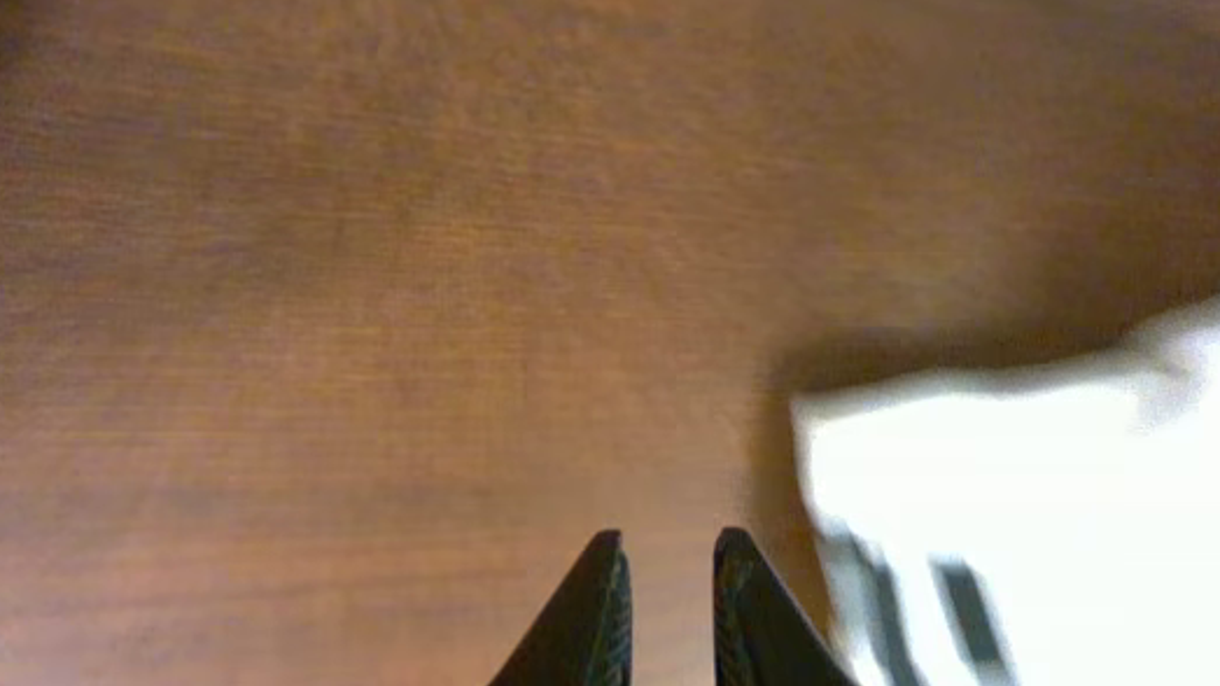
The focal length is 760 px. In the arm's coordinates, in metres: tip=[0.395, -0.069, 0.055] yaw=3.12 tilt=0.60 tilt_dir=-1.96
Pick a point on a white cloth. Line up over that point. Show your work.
White cloth: at (1167, 486)
Going straight down, the gripper lands at: (598, 490)
Error right in the image ≈ 0.146 m
Error up in the image ≈ -0.004 m
Image right, in the arm's axes = (cos(yaw), sin(yaw)) = (cos(3.12), sin(3.12)) = (-1.000, 0.022)
Image up, in the arm's axes = (-sin(yaw), cos(yaw)) = (-0.022, -1.000)
Move = error right × image right + error up × image up = 0.146 × (-1.000, 0.022) + (-0.004) × (-0.022, -1.000) = (-0.146, 0.007) m
New position = tip + move = (0.395, -0.069) + (-0.146, 0.007) = (0.249, -0.062) m
Length of the move = √((-0.146)² + 0.007²) = 0.146 m
Already lined up (within 0.02 m)? 0.146 ≥ 0.02, so no
